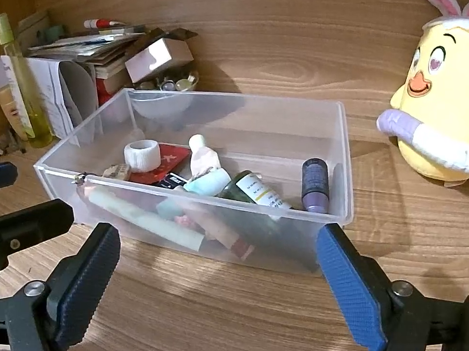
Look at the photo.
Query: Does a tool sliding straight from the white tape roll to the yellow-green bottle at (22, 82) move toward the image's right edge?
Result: no
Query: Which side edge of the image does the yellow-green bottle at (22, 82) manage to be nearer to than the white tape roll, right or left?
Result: left
